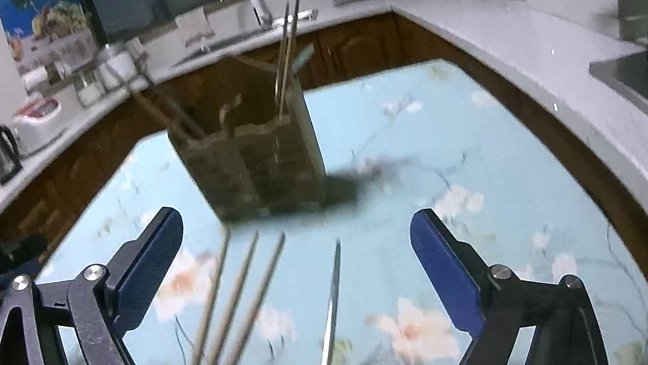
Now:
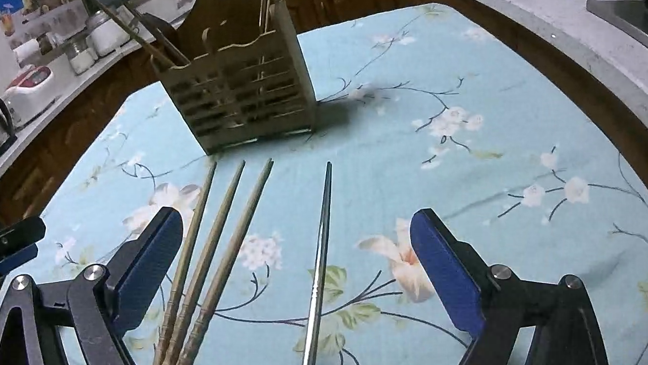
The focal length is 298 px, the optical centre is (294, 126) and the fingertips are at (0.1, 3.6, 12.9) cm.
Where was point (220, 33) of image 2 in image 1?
[236, 112]
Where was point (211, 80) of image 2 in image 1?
[226, 157]
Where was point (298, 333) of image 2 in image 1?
out of view
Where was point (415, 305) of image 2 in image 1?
out of view
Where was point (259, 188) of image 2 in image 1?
[273, 261]
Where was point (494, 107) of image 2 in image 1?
[494, 185]
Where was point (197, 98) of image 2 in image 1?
[213, 172]
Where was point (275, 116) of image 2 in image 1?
[288, 192]
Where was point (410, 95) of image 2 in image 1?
[415, 172]
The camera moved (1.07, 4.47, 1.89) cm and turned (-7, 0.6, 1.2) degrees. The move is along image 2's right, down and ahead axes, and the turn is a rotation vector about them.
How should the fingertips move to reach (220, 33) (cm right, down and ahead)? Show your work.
In image 1: (236, 112)
Lens distortion: too large to triangulate
Estimated depth ≈ 29.7 cm
Right of the camera ≈ -7.8 cm
Down from the camera ≈ -9.8 cm
Offset = (right, down, depth) - fingertips = (-7.8, -9.8, 29.7) - (0.1, 3.6, 12.9) = (-7.9, -13.4, 16.8) cm
Between the fingers? no
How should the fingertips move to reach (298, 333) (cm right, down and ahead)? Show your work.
In image 1: out of view, so can't triangulate
Estimated depth ≈ 15.1 cm
Right of the camera ≈ 0.3 cm
Down from the camera ≈ 12.7 cm
Offset = (right, down, depth) - fingertips = (0.3, 12.7, 15.1) - (0.1, 3.6, 12.9) = (0.2, 9.1, 2.2) cm
Between the fingers? no
